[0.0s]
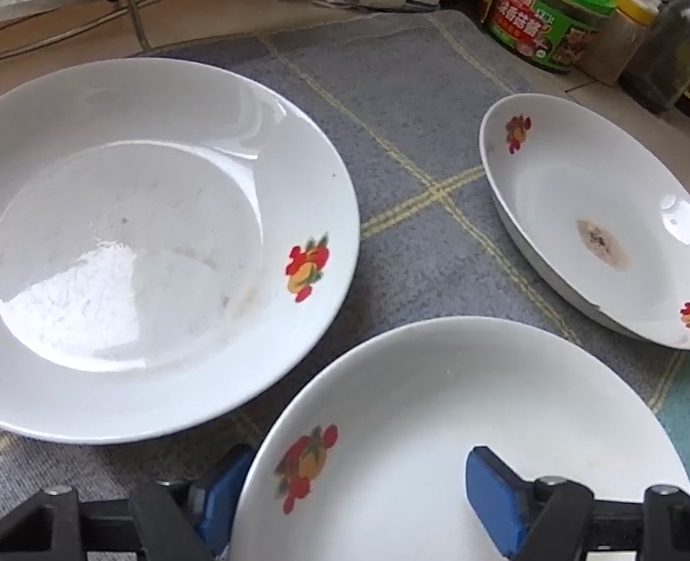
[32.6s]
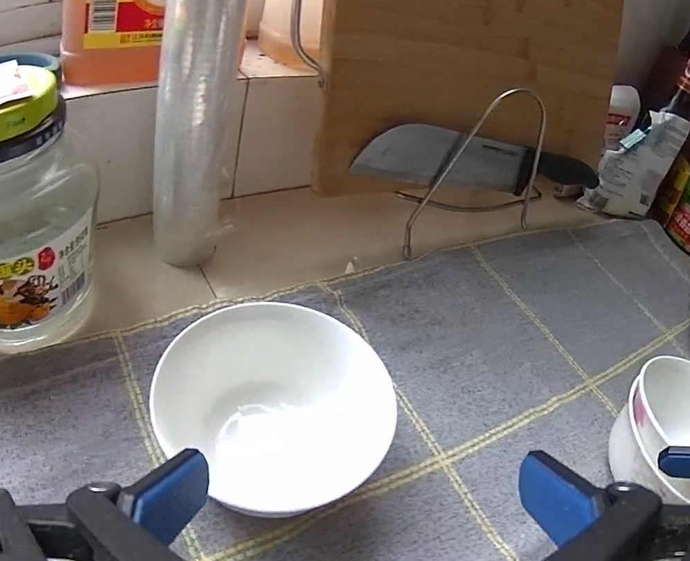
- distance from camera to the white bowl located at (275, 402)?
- About 11.2 inches
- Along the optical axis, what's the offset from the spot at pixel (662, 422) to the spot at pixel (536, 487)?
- About -7.8 inches
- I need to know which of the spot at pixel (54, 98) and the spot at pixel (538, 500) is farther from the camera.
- The spot at pixel (54, 98)
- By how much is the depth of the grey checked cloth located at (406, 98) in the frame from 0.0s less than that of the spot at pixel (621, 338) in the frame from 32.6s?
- 4.1 inches
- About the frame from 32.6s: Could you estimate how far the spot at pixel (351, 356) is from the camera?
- About 10.3 inches
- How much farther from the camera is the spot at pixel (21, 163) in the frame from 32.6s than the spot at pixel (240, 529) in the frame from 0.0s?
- 3.9 inches
